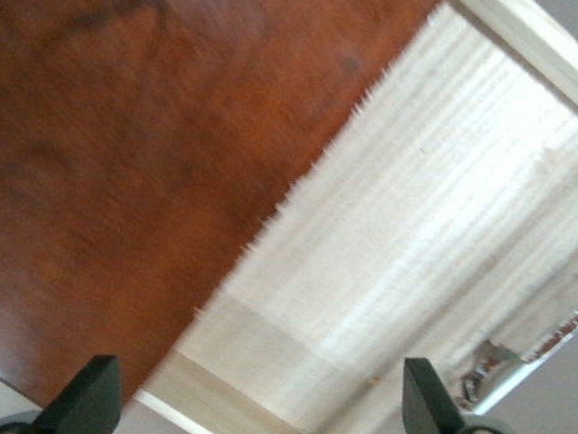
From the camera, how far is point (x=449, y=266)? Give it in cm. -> The depth is 33.0 centimeters.
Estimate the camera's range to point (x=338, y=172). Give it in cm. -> Depth: 31.6 centimeters.
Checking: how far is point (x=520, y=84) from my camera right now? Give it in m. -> Looks like 0.288 meters.
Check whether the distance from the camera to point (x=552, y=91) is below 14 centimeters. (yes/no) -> No.
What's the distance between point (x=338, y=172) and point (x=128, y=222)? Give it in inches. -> About 5.5 inches.
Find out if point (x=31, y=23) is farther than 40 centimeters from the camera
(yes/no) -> No.
